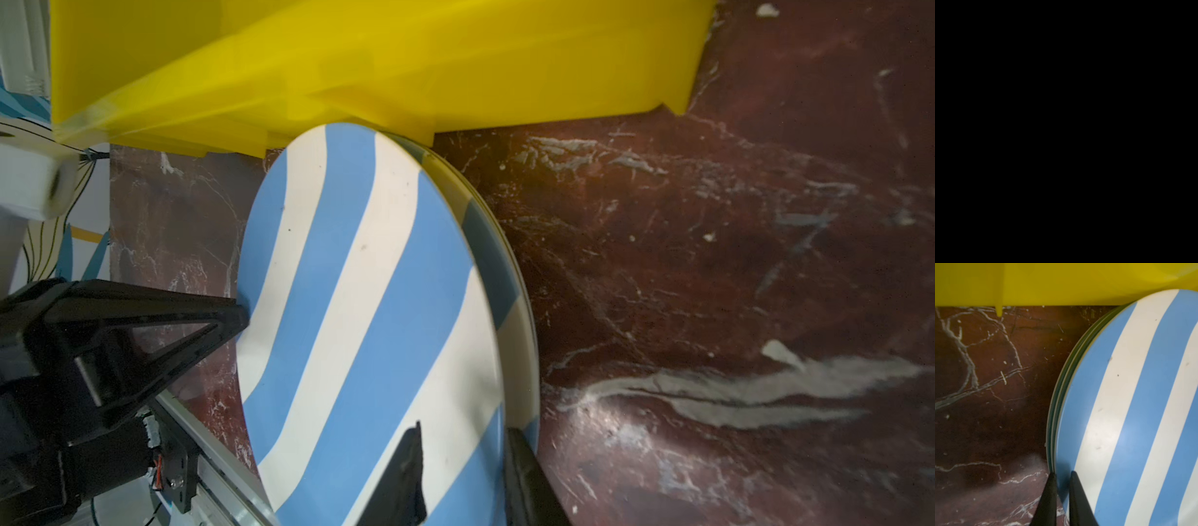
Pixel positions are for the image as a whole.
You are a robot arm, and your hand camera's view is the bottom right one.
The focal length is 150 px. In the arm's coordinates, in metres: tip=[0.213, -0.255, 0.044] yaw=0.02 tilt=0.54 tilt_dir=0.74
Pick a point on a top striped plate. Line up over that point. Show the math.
Top striped plate: pixel (1148, 411)
Where the gripper would land: (1044, 453)
Offset right in the picture ≈ 0.075 m
Offset up in the picture ≈ 0.035 m
Picture right, in the arm's axes = (cos(yaw), sin(yaw)) = (cos(0.02), sin(0.02)) = (1.000, 0.020)
Picture up, in the arm's axes = (-sin(yaw), cos(yaw)) = (-0.020, 1.000)
Move = offset right · picture right + offset up · picture up = 0.075 · (1.000, 0.020) + 0.035 · (-0.020, 1.000) = (0.074, 0.037) m
Target = tip + move = (0.213, -0.255) + (0.074, 0.037) = (0.287, -0.218) m
Distance to move = √(0.074² + 0.037²) = 0.083 m
Lined up already (within 0.02 m)? 0.083 ≥ 0.02, so no
